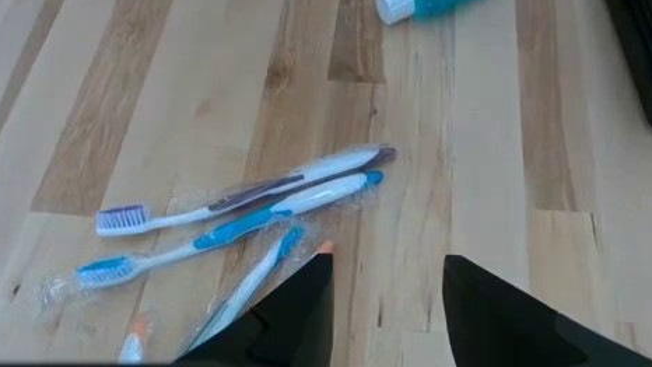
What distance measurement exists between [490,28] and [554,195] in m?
0.14

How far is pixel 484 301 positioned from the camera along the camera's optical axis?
77mm

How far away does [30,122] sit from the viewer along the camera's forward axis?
325mm

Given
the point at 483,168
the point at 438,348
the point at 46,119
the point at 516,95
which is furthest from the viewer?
the point at 46,119

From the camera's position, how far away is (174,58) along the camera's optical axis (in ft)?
1.11

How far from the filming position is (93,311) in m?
0.26

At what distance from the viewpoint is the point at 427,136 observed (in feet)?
0.97

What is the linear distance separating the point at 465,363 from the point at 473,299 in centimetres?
1.5

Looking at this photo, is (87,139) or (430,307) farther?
(87,139)

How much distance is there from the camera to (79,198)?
29.6 cm

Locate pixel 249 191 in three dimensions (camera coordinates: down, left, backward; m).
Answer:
(0.005, 0.047, -0.283)

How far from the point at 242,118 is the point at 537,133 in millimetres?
196

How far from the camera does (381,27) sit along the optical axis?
337 mm

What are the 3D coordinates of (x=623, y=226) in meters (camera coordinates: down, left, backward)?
(0.025, -0.176, -0.258)

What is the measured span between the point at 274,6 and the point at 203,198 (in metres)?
0.16

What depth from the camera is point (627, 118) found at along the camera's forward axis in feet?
0.94

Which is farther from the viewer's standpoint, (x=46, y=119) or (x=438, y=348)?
(x=46, y=119)

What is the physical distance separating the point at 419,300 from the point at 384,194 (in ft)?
0.22

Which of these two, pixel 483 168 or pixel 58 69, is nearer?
pixel 483 168

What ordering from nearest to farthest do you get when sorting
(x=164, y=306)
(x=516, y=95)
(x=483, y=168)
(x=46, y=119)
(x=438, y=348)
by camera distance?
1. (x=438, y=348)
2. (x=164, y=306)
3. (x=483, y=168)
4. (x=516, y=95)
5. (x=46, y=119)

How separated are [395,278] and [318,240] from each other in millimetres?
50

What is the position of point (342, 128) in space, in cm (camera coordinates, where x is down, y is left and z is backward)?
(-3.6, -1.1, -30.2)

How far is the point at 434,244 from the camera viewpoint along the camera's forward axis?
0.26m
